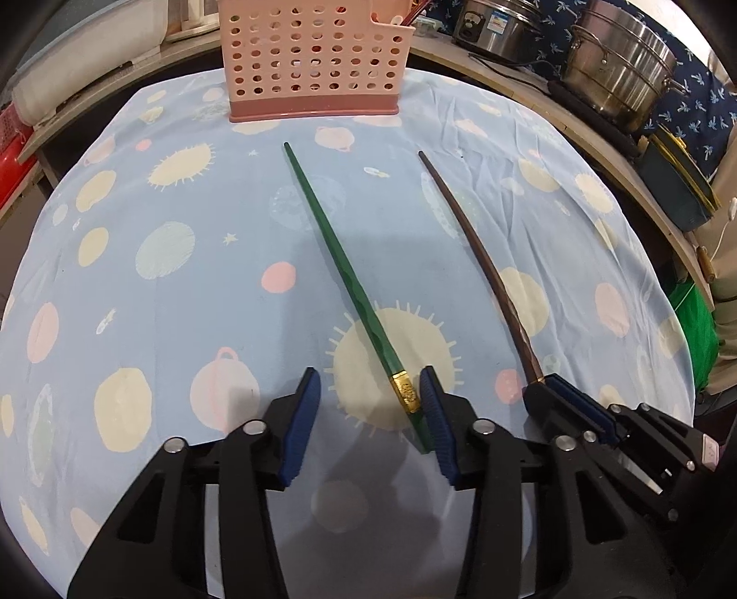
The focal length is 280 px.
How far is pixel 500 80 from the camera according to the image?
1.314 feet

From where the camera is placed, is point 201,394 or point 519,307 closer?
point 201,394

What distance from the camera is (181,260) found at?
0.14 m

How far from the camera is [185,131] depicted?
0.698 ft

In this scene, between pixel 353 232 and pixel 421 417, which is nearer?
pixel 421 417

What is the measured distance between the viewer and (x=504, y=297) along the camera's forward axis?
16.1cm

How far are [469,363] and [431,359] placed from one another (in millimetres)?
22

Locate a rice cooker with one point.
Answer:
(498,27)

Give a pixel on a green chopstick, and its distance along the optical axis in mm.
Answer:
(341, 272), 153 mm

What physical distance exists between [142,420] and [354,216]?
0.17 meters

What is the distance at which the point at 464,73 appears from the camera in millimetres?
408

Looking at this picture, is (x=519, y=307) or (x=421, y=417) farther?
(x=519, y=307)

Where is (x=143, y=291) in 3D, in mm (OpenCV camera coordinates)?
(-135, -5, 131)

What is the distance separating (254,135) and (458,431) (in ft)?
0.88

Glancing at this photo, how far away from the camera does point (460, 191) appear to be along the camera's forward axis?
20.4 centimetres

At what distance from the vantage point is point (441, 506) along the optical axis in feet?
0.33

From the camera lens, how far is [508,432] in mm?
72

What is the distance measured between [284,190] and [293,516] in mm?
192

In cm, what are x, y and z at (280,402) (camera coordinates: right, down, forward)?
(-3.1, 3.6, 9.0)

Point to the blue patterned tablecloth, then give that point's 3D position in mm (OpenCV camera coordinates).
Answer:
(184, 322), at (-98, 12, 127)
